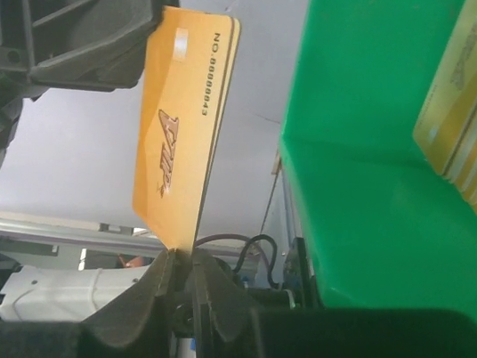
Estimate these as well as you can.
Question: gripper left or right of the green bin @ (406, 251)?
Answer: Left.

Question: Getting the yellow card @ (191, 48) to the green bin @ (406, 251) means moving it which way on screen, right or left?
Answer: Right.

Question: For moving the yellow card @ (191, 48) to the green bin @ (406, 251), state the direction in the image: up or down.
Answer: Down.

